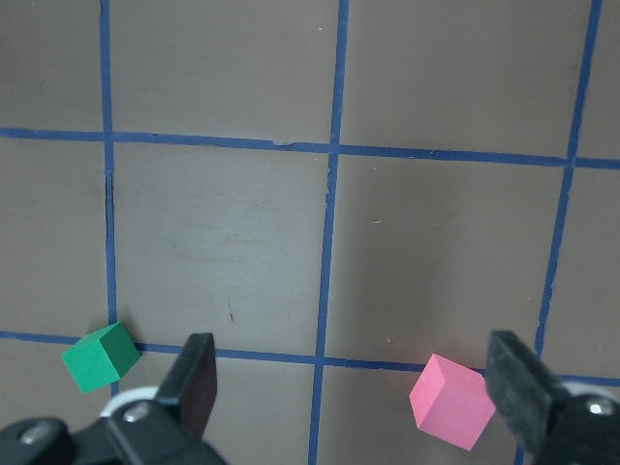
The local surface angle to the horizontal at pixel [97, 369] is 1 deg.
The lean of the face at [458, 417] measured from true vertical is 89 deg.
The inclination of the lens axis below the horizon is 78 deg.
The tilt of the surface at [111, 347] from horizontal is 88 deg.
